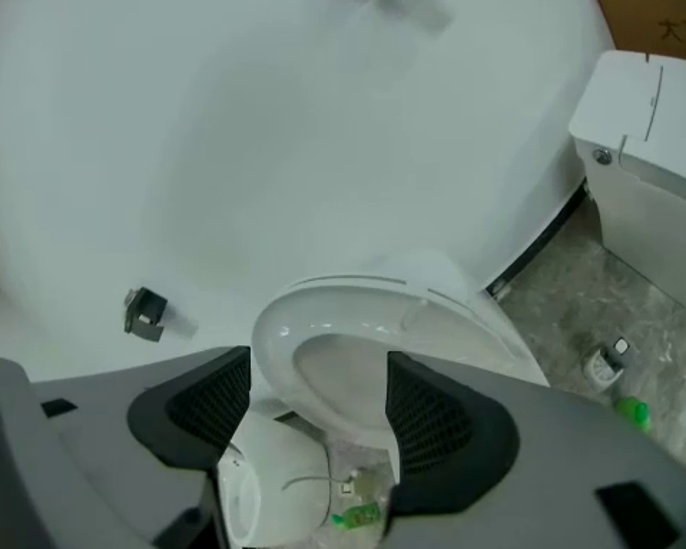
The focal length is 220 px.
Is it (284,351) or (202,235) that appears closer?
(284,351)

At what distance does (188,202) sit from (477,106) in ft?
2.40

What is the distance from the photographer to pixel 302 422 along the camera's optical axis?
1257mm

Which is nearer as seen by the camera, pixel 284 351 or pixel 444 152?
pixel 284 351

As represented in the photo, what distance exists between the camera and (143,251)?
1.563 ft

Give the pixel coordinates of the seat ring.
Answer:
(327, 316)

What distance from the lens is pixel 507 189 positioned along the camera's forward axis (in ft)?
1.75

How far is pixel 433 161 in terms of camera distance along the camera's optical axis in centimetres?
45.9

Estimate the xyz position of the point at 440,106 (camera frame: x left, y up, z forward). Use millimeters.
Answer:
(-226, 357, 380)

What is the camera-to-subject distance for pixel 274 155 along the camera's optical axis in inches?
15.67

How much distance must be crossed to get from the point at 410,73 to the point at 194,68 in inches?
17.34

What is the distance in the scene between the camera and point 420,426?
0.236ft

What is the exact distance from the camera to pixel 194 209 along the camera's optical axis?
0.44 metres

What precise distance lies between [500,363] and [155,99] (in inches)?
33.64

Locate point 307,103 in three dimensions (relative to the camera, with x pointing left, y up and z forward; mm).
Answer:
(63, 333, 345)

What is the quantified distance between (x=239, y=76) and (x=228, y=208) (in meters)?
0.29

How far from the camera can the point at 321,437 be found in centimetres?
112.9

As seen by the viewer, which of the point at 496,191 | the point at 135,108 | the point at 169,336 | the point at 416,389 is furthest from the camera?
the point at 169,336
